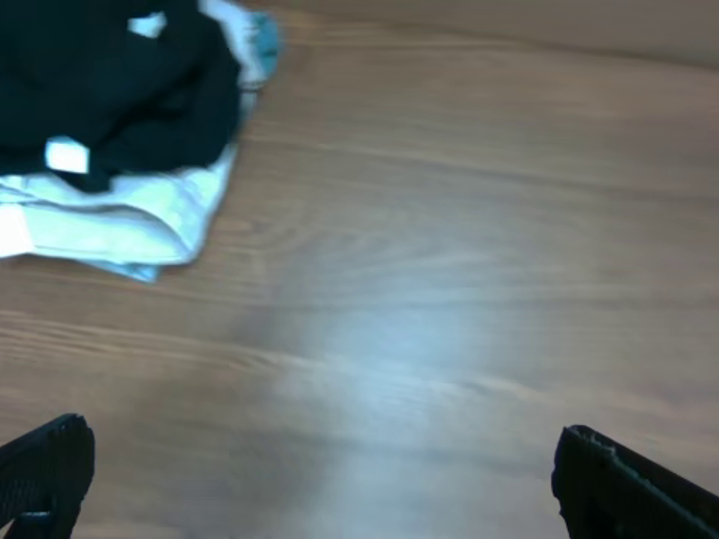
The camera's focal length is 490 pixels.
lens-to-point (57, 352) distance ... 16.8 inches
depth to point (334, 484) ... 17.0 inches
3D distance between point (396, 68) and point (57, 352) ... 17.6 inches
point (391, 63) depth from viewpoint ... 21.1 inches
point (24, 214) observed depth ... 15.4 inches
